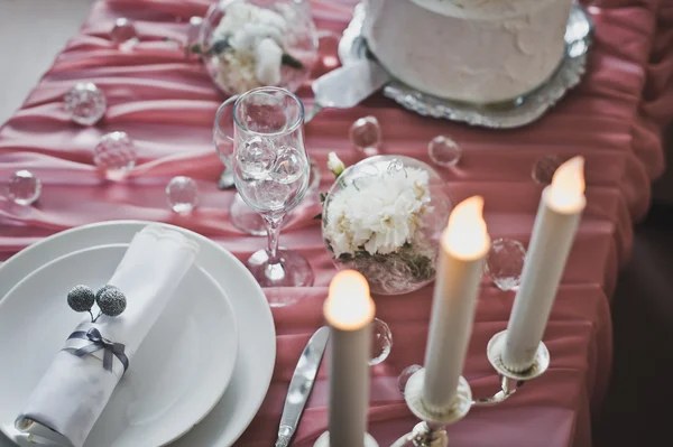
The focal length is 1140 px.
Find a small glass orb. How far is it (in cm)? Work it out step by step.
Location: (506, 263)
Opposite edges: (505, 289), (507, 239)
Span in the image = sqrt((507 - 505)^2 + (289 - 239)^2) = 50 px
Physical span ≈ 4.4 cm
Distance = focal length * physical span / span in the image = 1140 * 4.4 / 50 = 100.3 cm
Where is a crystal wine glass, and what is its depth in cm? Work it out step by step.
Location: (268, 173)
Opposite edges: (257, 90), (284, 285)
Span in the image = sqrt((284 - 257)^2 + (285 - 90)^2) = 197 px
Physical span ≈ 16.0 cm
Distance = focal length * physical span / span in the image = 1140 * 16.0 / 197 = 92.6 cm
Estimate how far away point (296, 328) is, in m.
0.945
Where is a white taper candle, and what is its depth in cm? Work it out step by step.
Location: (545, 262)
Opposite edges: (514, 370), (577, 157)
Span in the image = sqrt((577 - 514)^2 + (370 - 157)^2) = 222 px
Physical span ≈ 13.3 cm
Distance = focal length * physical span / span in the image = 1140 * 13.3 / 222 = 68.3 cm
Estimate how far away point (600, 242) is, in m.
1.016
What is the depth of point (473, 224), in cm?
63.0
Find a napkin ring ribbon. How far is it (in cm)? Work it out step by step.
Location: (100, 345)
Opposite edges: (71, 334), (128, 362)
Span in the image = sqrt((128 - 71)^2 + (362 - 334)^2) = 64 px
Physical span ≈ 4.8 cm
Distance = focal length * physical span / span in the image = 1140 * 4.8 / 64 = 85.5 cm
